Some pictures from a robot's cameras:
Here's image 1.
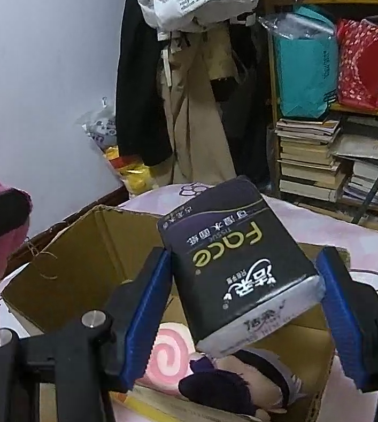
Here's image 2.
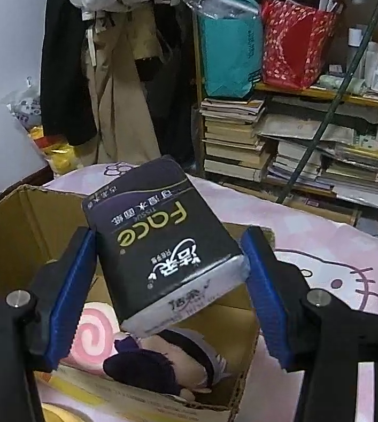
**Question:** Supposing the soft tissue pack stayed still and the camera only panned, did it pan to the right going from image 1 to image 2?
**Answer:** yes

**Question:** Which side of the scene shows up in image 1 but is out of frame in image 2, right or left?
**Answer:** left

